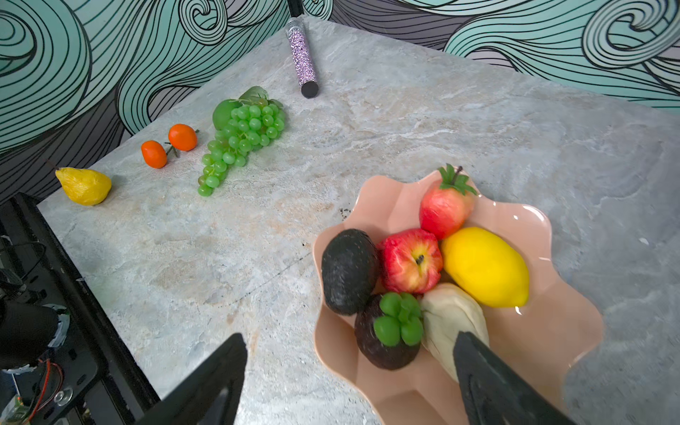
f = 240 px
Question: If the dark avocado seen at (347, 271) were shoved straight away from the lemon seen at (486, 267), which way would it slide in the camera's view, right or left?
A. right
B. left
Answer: B. left

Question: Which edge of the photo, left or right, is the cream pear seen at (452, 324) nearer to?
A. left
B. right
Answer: B. right

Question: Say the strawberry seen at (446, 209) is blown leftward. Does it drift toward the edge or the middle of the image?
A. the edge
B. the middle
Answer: B. the middle

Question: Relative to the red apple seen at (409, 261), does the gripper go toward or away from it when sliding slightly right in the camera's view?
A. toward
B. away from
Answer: A. toward

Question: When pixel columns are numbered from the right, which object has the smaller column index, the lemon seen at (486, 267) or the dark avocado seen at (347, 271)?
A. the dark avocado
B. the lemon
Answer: B. the lemon

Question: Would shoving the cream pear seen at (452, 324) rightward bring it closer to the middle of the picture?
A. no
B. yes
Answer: A. no

